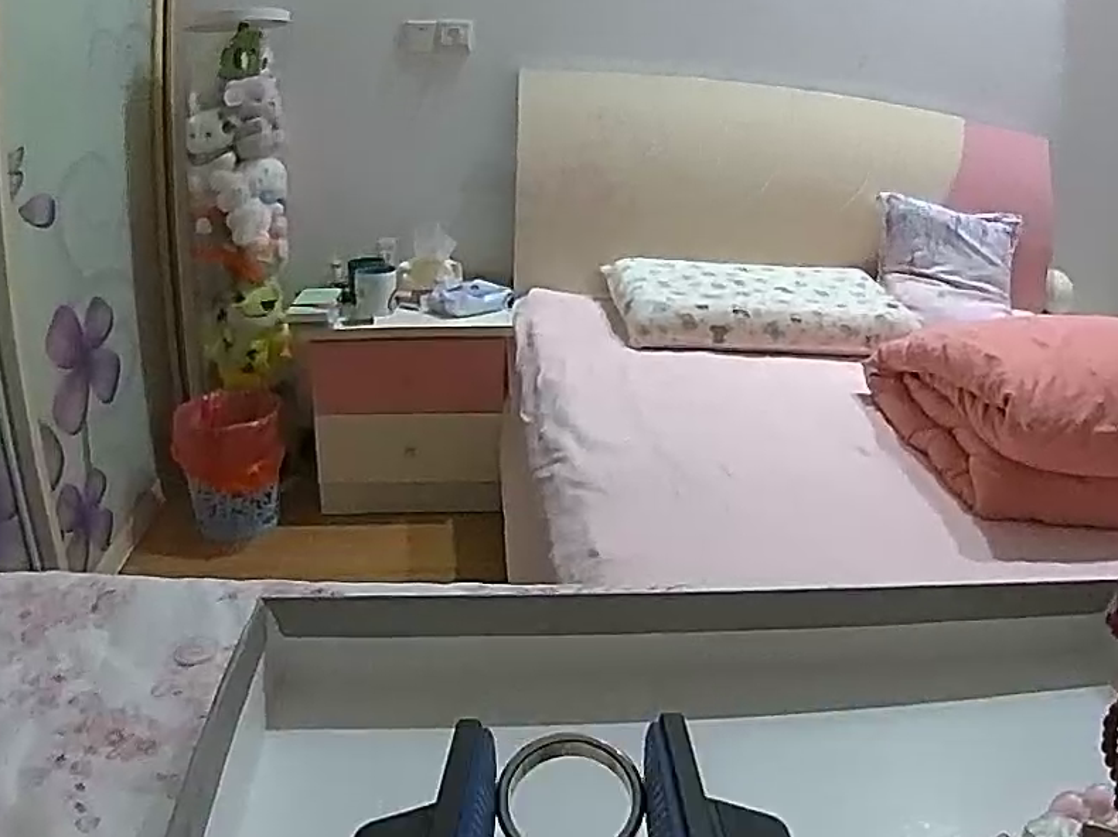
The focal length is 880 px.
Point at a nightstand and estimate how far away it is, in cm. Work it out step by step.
Pixel: (412, 388)
Edge pixels: (404, 311), (409, 512)
Span in pixels = √((409 - 404)² + (512 - 311)²) = 201 px
True span ≈ 46.6 cm
Depth = focal length · true span / span in pixels = 880 · 46.6 / 201 = 204.0 cm
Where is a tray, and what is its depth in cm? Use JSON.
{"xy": [899, 727], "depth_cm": 27.3}
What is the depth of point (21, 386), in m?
1.276
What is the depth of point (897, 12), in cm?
191.4
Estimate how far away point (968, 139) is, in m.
2.013
